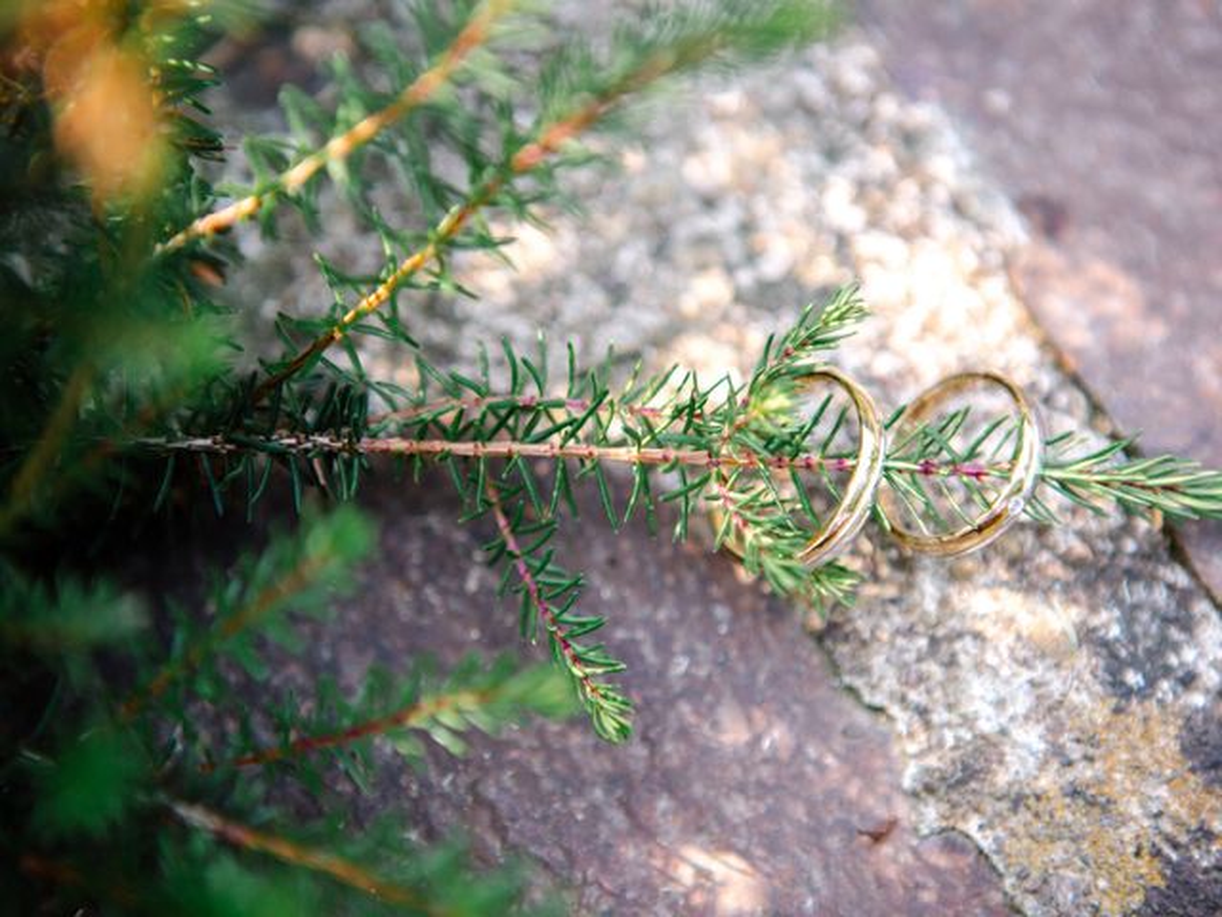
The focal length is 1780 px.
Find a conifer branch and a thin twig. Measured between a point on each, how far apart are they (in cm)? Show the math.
Conifer branch: at (430, 711), depth ≈ 17.3 cm
Thin twig: at (558, 449), depth ≈ 20.8 cm
Gap in the image plane ≈ 2.8 cm
Depth gap = 20.8 − 17.3 = 3.5 cm
Distance = √(gap in the image plane² + depth gap²) = √(2.8² + 3.5²) = 4.5 cm
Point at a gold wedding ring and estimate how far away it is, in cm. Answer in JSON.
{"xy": [854, 486], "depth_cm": 20.8}
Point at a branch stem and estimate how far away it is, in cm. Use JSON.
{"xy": [470, 211], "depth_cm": 18.6}
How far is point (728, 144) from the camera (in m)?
0.269
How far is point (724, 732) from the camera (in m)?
0.235
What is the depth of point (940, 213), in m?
0.266
